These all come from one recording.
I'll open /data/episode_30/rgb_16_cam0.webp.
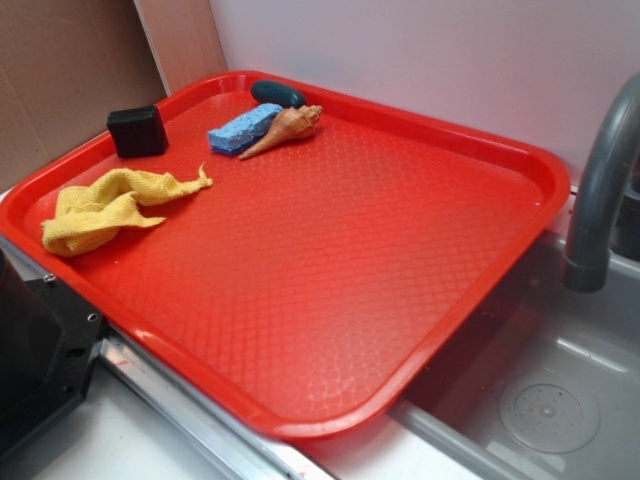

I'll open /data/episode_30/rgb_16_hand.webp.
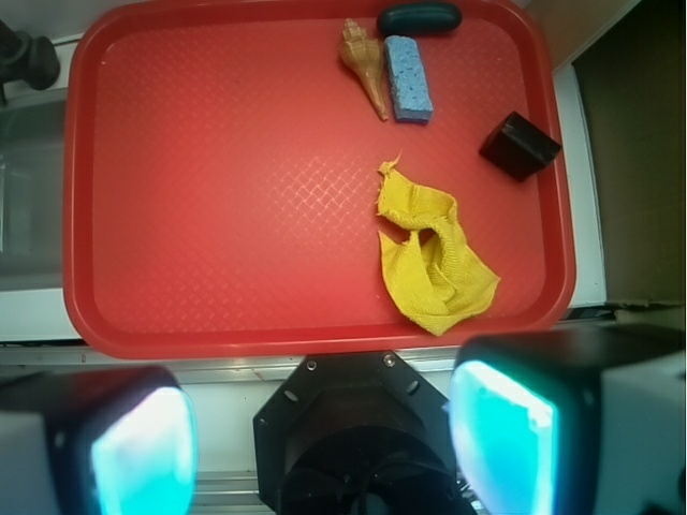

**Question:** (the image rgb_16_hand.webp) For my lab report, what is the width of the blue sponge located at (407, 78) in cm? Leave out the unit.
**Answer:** 3

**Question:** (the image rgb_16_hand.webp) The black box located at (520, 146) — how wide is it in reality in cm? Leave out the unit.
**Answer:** 5

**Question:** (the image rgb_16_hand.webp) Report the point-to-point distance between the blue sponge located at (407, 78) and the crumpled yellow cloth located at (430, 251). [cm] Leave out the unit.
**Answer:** 14

